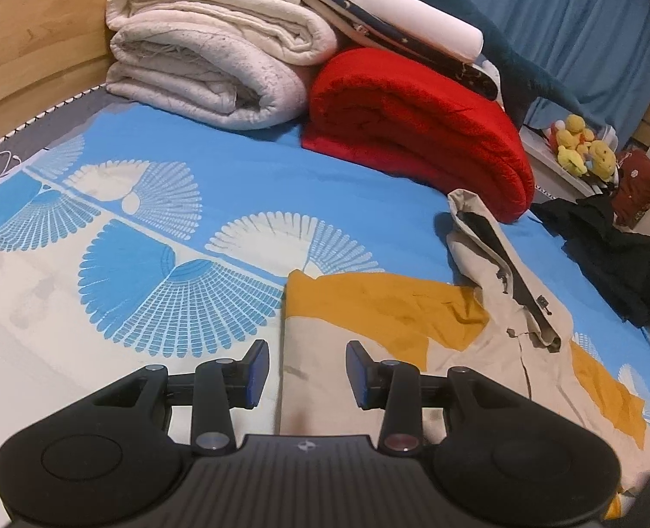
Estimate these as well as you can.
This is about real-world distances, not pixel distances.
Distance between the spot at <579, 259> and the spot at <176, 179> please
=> About 1089 mm apart.
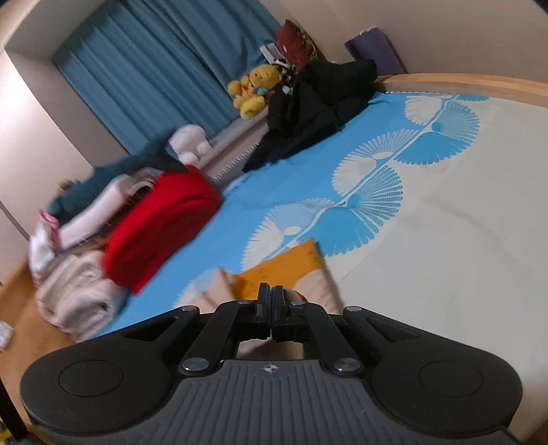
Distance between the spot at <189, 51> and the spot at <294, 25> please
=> About 994 mm apart.
